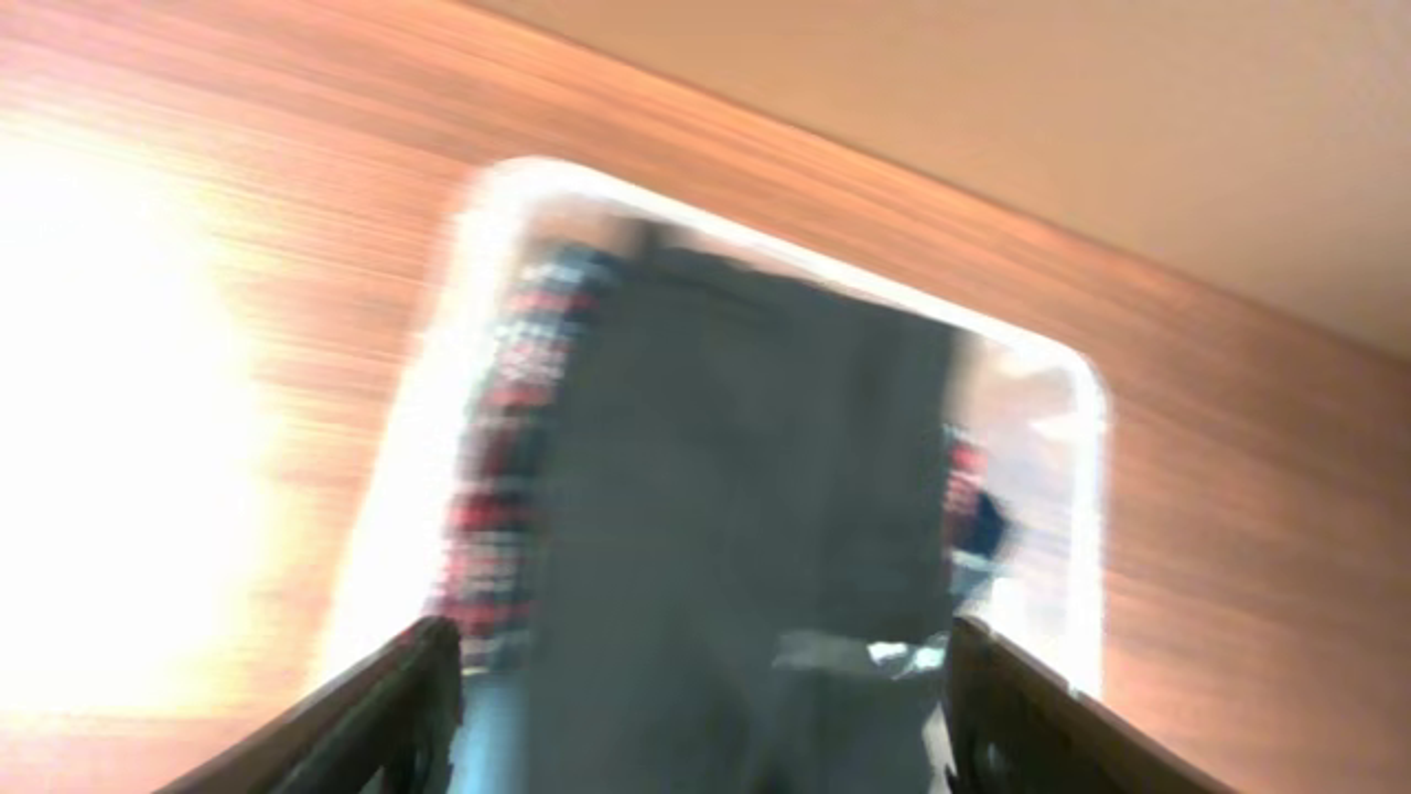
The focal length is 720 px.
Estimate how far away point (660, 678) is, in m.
0.25
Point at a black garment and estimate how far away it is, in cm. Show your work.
Location: (746, 464)
Opposite edges: (542, 519), (939, 534)
Apparent span = √((939 - 542)² + (534 - 519)²) = 397 px
Physical span ≈ 15.1 cm
Depth = focal length · physical span / apparent span = 720 · 15.1 / 397 = 27.4 cm
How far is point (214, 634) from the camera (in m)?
0.30
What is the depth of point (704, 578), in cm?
25.5
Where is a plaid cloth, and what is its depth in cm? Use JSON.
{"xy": [481, 594], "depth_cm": 25.1}
